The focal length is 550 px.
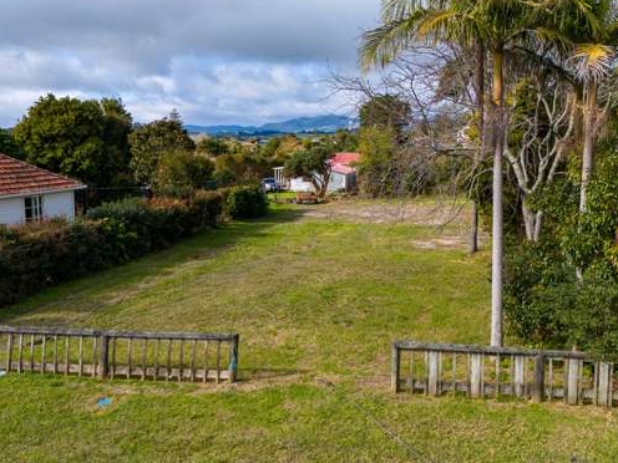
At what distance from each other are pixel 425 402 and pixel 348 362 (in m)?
1.99

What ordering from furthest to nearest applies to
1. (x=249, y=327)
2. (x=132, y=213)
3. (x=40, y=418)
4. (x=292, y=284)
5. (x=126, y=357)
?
(x=132, y=213) > (x=292, y=284) > (x=249, y=327) > (x=126, y=357) > (x=40, y=418)

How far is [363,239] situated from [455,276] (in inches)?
311

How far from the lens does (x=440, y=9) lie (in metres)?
7.64

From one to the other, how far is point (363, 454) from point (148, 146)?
28242 mm

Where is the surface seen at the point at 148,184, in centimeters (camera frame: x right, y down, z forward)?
(-919, -270, 3252)

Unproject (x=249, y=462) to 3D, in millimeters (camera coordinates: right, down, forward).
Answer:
(-618, 2441, 5911)

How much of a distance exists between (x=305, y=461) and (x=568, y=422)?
325cm

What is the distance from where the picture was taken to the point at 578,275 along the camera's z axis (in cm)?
798

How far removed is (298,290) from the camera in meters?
14.2

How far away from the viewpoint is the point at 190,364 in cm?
903

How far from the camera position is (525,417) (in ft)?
22.1

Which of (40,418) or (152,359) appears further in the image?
(152,359)

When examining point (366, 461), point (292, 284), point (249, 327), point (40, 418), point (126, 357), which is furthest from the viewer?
point (292, 284)

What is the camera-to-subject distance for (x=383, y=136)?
15253 millimetres

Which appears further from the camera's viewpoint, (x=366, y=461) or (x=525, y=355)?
(x=525, y=355)

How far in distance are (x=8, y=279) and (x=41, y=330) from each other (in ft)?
19.8

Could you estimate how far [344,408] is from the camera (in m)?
7.18

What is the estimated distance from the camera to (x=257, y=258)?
62.7ft

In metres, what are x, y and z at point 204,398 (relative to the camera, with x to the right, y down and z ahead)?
(-1.39, 2.26, 7.58)

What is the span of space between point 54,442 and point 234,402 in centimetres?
213

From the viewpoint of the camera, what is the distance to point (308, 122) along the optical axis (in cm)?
1469

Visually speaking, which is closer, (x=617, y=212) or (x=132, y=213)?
(x=617, y=212)
